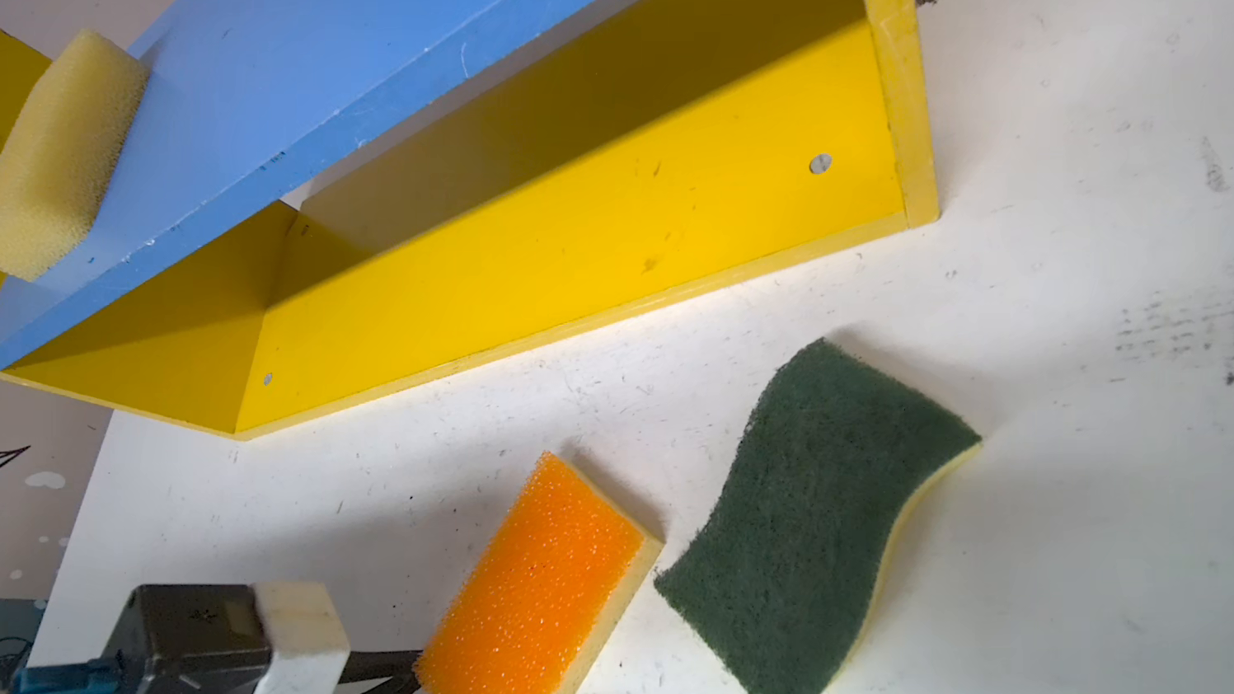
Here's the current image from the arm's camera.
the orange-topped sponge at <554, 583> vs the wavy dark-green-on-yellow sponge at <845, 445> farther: The orange-topped sponge
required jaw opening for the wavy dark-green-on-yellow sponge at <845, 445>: 62 mm
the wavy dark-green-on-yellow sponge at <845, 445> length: 109 mm
